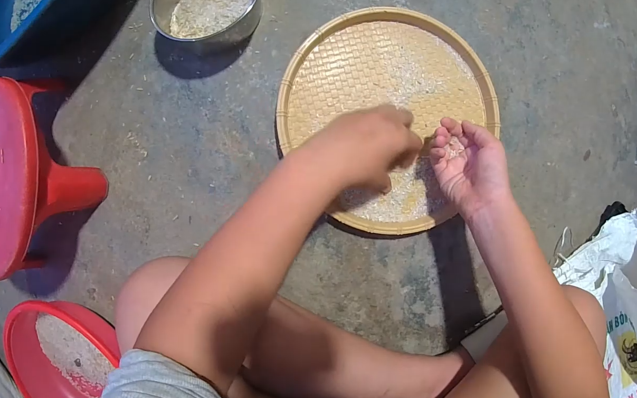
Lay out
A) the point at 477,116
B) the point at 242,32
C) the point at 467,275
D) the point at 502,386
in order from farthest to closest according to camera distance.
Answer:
the point at 467,275
the point at 477,116
the point at 242,32
the point at 502,386

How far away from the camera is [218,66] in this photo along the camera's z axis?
1.144 feet

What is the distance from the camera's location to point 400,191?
0.376 m

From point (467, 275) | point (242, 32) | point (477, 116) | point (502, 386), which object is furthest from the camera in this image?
point (467, 275)

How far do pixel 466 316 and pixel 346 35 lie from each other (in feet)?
1.373

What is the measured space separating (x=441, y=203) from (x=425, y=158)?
0.199 feet

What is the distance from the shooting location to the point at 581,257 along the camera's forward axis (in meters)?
0.411

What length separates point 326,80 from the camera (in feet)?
1.158

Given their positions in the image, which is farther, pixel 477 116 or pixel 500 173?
pixel 477 116

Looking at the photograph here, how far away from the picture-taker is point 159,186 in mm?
358

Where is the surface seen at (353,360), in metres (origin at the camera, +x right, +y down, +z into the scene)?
(0.036, 0.185, 0.340)

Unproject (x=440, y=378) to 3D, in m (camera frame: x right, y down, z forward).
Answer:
(0.156, 0.241, 0.364)

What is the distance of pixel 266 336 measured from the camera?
293mm

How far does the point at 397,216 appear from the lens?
38.0cm

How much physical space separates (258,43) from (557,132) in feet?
1.467

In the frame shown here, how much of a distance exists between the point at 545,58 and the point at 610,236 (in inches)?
13.00

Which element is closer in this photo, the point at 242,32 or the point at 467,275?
the point at 242,32

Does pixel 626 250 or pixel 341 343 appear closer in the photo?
pixel 341 343

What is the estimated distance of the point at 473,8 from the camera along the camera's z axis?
0.363m

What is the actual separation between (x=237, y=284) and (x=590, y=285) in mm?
525

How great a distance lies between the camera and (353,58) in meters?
0.353

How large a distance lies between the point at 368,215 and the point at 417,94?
158 mm

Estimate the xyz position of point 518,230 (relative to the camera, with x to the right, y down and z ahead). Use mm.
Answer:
(188, 28, 265)
